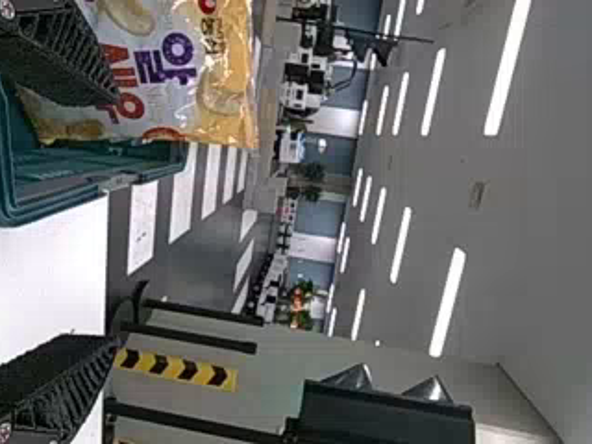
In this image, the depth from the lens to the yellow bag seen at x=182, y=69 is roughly 0.4 metres.
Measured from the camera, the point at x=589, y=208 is 2.5 metres away.
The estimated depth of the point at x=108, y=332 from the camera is 2.3 metres.
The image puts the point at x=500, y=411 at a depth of 2.5 metres.
